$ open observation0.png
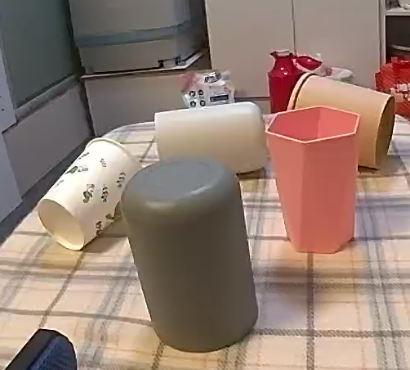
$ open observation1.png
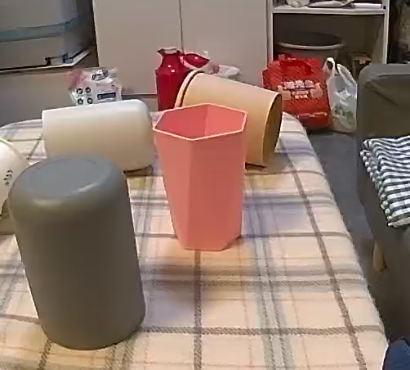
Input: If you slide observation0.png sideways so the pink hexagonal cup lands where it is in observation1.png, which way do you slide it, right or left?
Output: left
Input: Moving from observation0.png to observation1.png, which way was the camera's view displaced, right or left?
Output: right
